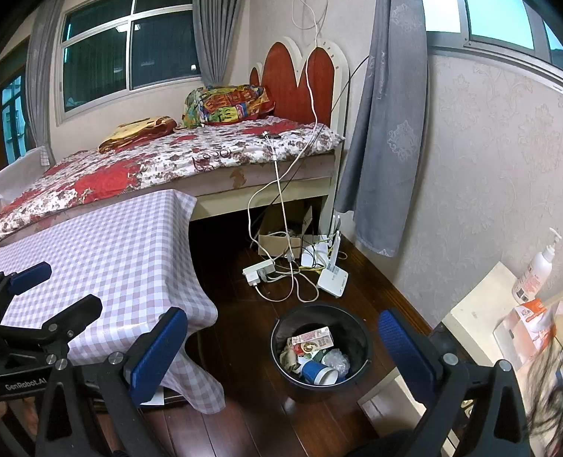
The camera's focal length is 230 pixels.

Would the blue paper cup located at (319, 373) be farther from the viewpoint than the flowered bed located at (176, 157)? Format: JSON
{"result": false}
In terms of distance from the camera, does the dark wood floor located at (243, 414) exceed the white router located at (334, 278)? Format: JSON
{"result": false}
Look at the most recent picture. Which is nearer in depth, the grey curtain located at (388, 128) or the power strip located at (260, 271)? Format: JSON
{"result": "grey curtain"}
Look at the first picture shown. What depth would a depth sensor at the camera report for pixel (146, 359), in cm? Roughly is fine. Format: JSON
{"result_cm": 6}
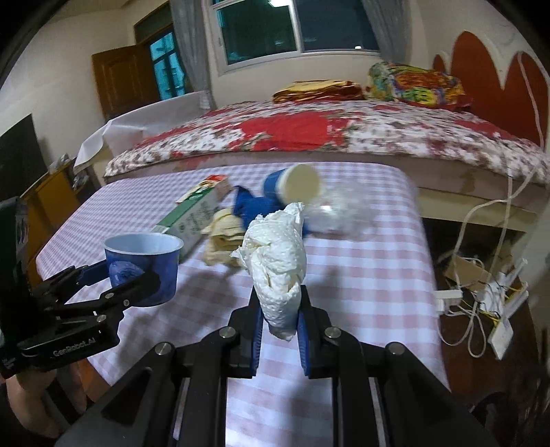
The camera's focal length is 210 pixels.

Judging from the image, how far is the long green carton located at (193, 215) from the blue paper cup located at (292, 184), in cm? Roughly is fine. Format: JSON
{"result_cm": 15}
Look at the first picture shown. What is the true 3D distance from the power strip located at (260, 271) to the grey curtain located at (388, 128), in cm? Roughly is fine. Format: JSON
{"result_cm": 71}
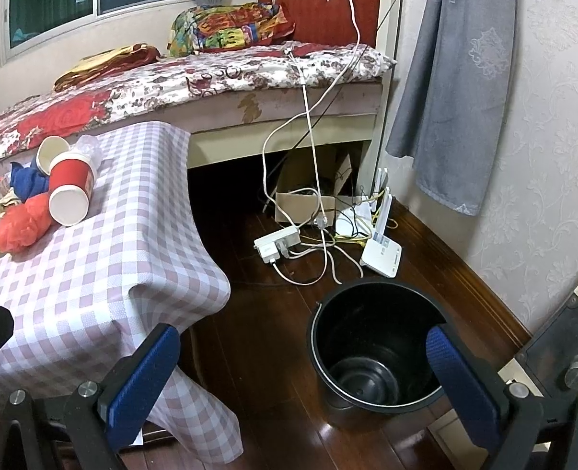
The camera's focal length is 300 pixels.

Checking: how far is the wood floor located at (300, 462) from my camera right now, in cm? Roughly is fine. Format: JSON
{"result_cm": 44}
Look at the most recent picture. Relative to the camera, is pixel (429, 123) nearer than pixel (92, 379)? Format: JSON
{"result": false}
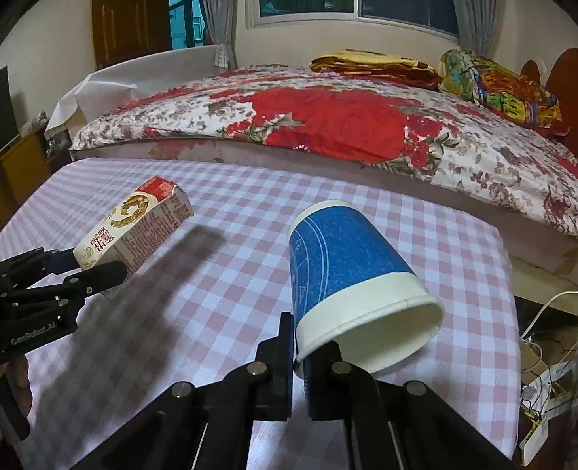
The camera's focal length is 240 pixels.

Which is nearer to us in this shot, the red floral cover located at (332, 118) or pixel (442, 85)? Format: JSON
{"result": "red floral cover located at (332, 118)"}
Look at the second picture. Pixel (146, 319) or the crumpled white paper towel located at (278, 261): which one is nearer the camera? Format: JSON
{"result": "crumpled white paper towel located at (278, 261)"}
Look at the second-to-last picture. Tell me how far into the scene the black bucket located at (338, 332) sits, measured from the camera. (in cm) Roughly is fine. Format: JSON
{"result_cm": 53}
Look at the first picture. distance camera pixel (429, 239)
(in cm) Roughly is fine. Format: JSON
{"result_cm": 63}
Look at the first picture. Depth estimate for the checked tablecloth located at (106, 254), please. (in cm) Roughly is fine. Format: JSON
{"result_cm": 41}
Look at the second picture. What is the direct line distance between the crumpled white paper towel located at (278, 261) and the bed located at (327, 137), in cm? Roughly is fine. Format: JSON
{"result_cm": 45}
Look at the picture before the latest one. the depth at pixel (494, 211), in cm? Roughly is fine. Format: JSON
{"result_cm": 61}
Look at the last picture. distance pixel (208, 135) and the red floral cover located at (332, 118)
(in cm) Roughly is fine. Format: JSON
{"result_cm": 21}
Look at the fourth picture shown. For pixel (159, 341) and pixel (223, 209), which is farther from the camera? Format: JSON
{"result": "pixel (223, 209)"}
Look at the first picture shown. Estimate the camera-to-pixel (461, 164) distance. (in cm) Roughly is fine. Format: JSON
{"result_cm": 46}
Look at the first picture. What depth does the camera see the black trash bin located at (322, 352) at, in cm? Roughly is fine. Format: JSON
{"result_cm": 58}
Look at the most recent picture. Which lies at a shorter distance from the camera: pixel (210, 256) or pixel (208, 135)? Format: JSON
{"result": "pixel (210, 256)"}
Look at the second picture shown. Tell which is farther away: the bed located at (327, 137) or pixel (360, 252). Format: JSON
{"result": "bed located at (327, 137)"}
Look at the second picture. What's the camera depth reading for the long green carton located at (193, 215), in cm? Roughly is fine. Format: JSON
{"result_cm": 29}
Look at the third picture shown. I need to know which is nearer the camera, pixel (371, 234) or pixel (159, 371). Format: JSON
{"result": "pixel (159, 371)"}
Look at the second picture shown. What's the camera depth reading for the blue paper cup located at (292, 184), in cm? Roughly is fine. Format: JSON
{"result_cm": 26}
